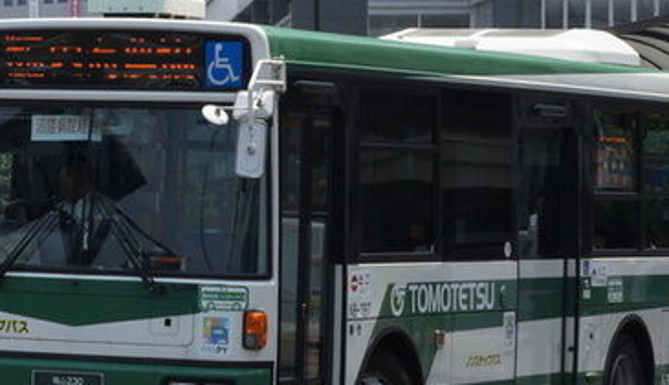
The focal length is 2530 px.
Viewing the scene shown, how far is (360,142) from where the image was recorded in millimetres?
14697

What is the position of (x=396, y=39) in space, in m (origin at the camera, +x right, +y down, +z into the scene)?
(0.40, -0.98, 16.15)

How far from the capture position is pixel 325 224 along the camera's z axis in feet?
47.2

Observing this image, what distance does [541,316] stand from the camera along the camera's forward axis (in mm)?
16874

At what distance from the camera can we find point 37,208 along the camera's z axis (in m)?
14.2

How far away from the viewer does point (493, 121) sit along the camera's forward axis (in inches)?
642

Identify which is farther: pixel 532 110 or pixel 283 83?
pixel 532 110

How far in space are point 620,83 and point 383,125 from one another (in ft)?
11.4

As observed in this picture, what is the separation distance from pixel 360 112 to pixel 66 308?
2.08 m

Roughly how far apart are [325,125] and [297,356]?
1.34 metres

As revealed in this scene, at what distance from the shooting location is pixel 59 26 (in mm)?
14226

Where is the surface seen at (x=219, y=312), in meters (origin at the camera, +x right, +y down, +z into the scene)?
(-0.62, 0.65, 13.65)

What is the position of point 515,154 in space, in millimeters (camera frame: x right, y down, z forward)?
(1191, -247, 16582)

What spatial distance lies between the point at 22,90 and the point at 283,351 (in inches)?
82.1

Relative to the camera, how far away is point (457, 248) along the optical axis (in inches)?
620

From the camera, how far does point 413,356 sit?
601 inches

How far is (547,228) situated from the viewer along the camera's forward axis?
17.0 metres

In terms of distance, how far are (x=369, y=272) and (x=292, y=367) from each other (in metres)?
0.92

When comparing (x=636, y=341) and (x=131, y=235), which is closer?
(x=131, y=235)

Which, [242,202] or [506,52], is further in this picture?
[506,52]

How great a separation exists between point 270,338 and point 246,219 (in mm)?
659
